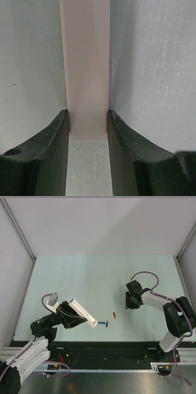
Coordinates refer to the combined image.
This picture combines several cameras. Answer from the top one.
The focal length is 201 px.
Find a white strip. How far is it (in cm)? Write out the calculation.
Location: (87, 44)
Opposite edges: (63, 54), (109, 54)
Size in pixels = 109 - 63 = 46 px
Real size: about 2.8 cm
Depth = focal length * real size / size in pixels = 201 * 2.8 / 46 = 12.2 cm
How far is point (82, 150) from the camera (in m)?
0.175
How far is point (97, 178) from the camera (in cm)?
19.0
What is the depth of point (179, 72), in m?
0.131
